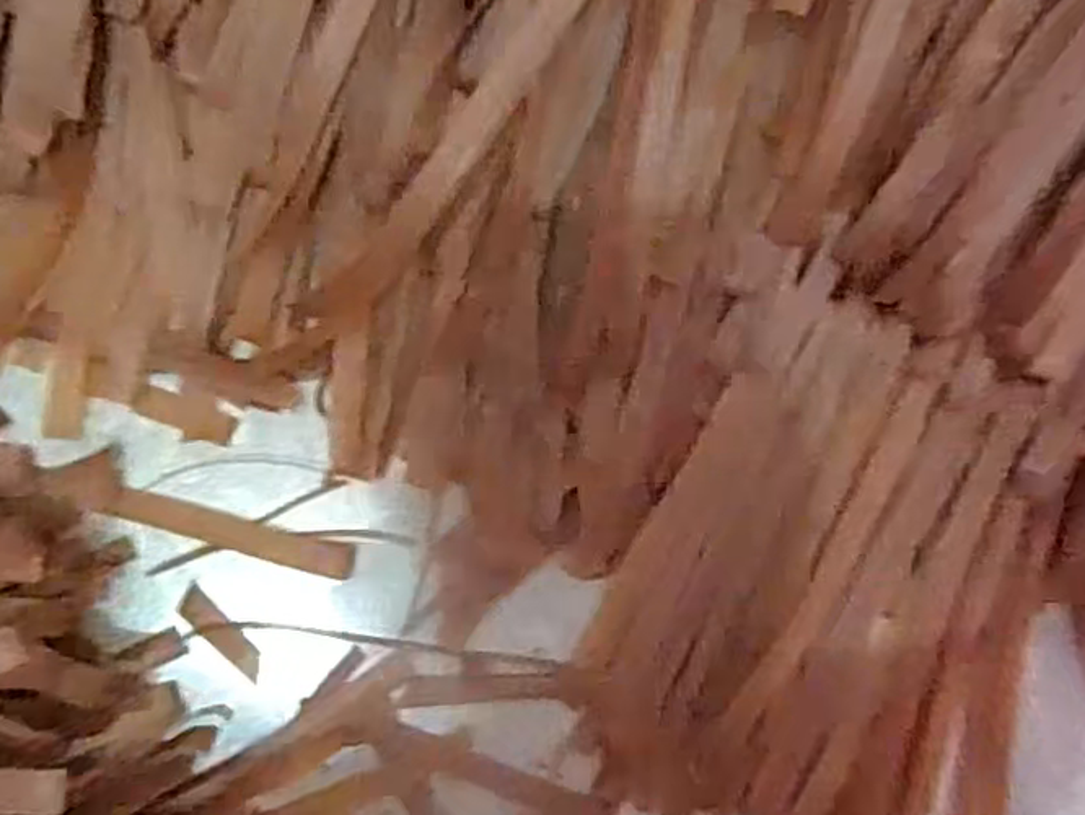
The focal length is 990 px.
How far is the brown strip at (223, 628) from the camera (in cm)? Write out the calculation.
Edge pixels: (182, 596), (259, 671)
Real span ≈ 5.8 cm
Span in pixels = √((259 - 182)² + (671 - 596)²) = 107 px
Depth = focal length × real span / span in pixels = 990 × 5.8 / 107 = 53.7 cm
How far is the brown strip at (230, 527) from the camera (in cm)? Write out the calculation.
Edge pixels: (112, 501), (354, 564)
Real span ≈ 13.6 cm
Span in pixels = √((354 - 112)² + (564 - 501)²) = 250 px
Depth = focal length × real span / span in pixels = 990 × 13.6 / 250 = 53.9 cm
